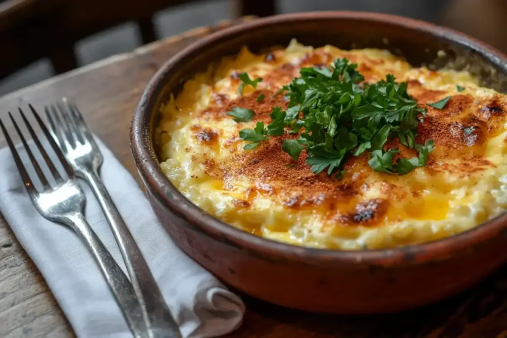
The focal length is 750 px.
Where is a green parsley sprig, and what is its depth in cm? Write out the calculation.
Location: (346, 120)
Opposite edges: (243, 129), (433, 142)
Size in the image = √((433 − 243)² + (142 − 129)²) = 190 px
Physical size ≈ 9.5 cm
Depth = focal length × physical size / size in the image = 750 × 9.5 / 190 = 37.5 cm
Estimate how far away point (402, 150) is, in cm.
36.6
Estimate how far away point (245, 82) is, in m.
0.428
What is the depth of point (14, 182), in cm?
39.7
